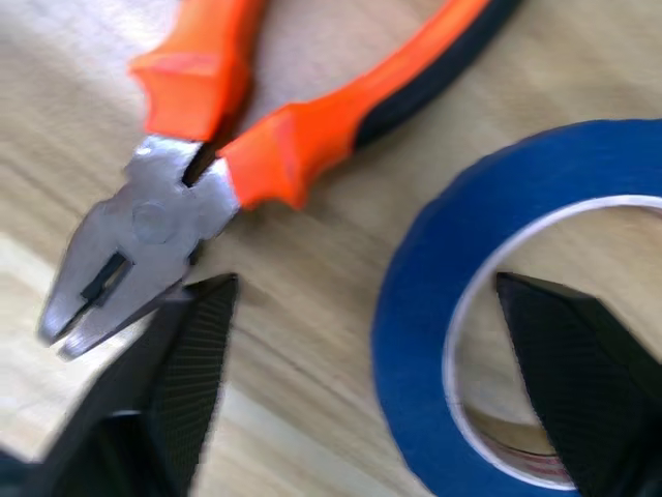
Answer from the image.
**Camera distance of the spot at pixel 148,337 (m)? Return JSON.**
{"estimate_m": 0.069}

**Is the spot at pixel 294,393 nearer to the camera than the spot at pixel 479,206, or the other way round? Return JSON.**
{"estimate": "spot at pixel 479,206"}

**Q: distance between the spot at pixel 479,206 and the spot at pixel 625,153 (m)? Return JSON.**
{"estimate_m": 0.035}

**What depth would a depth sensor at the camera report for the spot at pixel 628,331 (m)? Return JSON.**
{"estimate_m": 0.069}

